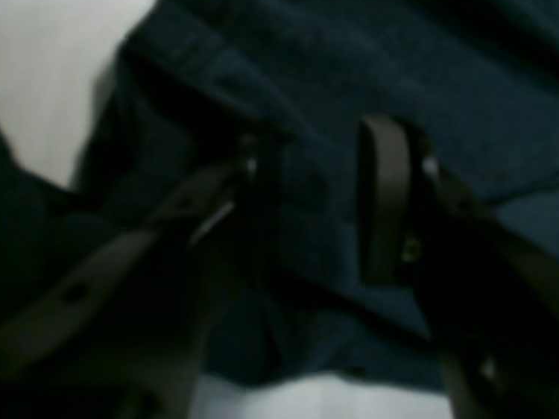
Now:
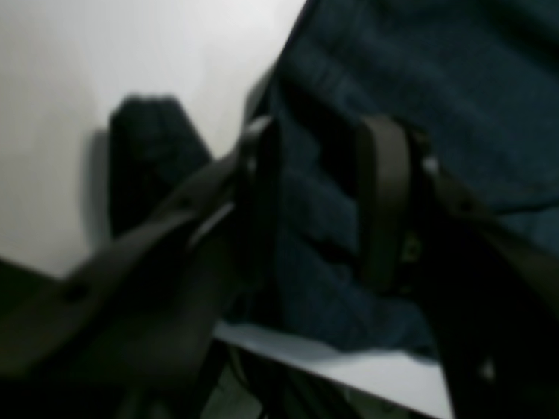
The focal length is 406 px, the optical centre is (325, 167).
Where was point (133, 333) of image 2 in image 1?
on the gripper
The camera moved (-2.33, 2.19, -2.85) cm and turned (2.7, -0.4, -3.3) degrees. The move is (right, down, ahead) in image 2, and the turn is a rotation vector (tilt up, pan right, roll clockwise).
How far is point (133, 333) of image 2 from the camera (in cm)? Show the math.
In image 1: it moves with the camera, so can't triangulate
Estimated depth ≈ 6.4 cm
